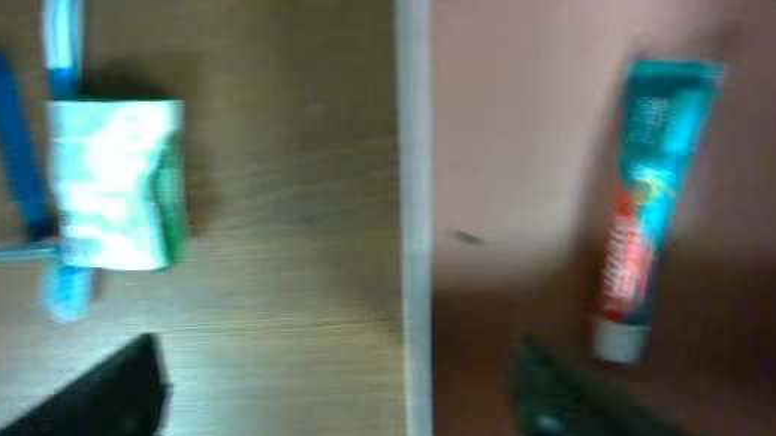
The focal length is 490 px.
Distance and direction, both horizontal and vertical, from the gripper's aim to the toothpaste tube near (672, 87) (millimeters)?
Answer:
147 mm right / 18 mm up.
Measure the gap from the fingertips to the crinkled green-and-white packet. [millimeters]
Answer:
177 mm.
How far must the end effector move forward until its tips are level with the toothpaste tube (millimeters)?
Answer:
141 mm.
